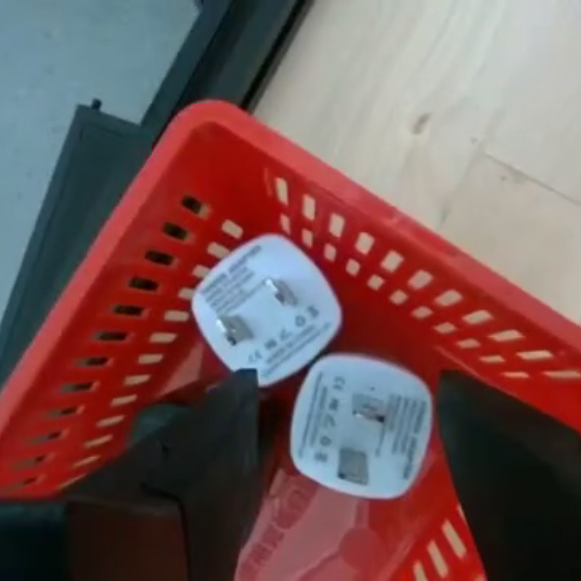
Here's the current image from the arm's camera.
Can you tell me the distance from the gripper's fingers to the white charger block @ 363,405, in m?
0.005
